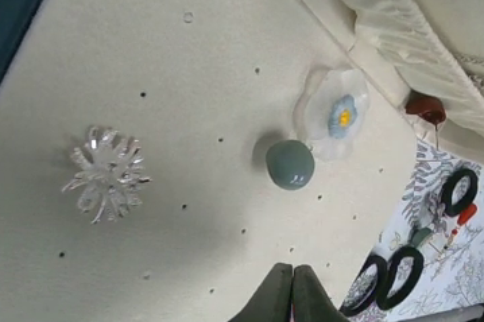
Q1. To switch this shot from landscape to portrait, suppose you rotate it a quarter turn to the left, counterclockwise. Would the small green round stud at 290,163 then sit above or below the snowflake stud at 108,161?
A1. Above

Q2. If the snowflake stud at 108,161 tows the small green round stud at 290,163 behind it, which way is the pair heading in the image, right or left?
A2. Left

